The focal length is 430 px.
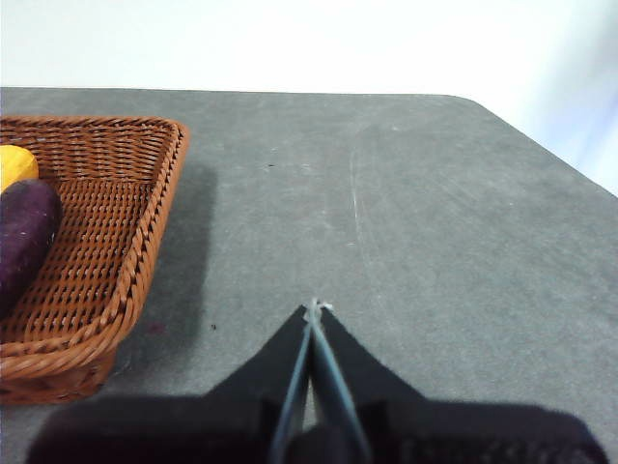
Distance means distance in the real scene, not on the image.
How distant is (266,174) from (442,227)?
0.20 m

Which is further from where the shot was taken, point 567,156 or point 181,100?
point 567,156

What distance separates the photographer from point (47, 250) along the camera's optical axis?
0.29m

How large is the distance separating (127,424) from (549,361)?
0.29 metres

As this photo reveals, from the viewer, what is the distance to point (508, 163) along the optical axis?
0.55 meters

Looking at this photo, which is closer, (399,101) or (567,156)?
(399,101)

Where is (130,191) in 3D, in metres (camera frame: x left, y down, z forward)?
(0.170, -0.035, 0.400)

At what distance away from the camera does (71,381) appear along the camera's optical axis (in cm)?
21.2

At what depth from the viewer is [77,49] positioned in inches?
25.26

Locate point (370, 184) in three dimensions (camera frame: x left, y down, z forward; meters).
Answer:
(-0.059, -0.051, 0.474)

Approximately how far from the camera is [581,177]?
1.729ft

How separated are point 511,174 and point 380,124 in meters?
0.20

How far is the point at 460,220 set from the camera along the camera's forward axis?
422 millimetres

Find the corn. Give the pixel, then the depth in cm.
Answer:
[14, 166], 34.1 cm

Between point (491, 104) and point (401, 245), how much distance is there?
52.3 centimetres

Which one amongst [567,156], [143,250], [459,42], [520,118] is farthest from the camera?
[567,156]

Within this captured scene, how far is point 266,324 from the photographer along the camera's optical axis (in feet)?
0.96

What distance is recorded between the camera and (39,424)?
0.23 metres
